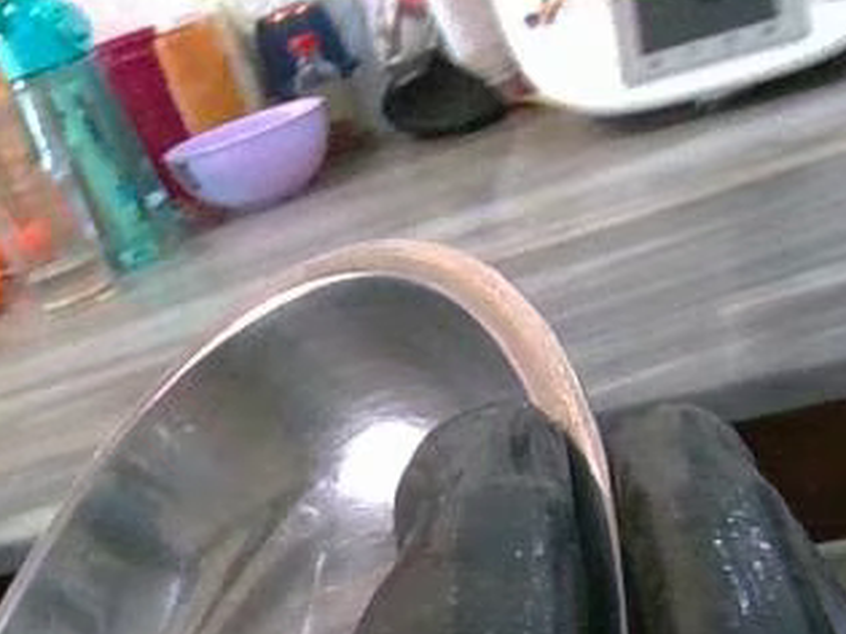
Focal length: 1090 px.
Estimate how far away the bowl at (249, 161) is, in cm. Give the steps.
True span ~ 11.8 cm
Edges: (182, 184), (325, 137)
Span in the image = sqrt((325 - 182)**2 + (184 - 137)**2) = 151 px
Distance from the camera = focal length * true span / span in the image = 1090 * 11.8 / 151 = 85.2 cm
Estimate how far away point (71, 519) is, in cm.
18.7
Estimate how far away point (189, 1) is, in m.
1.003
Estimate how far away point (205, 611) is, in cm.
19.0
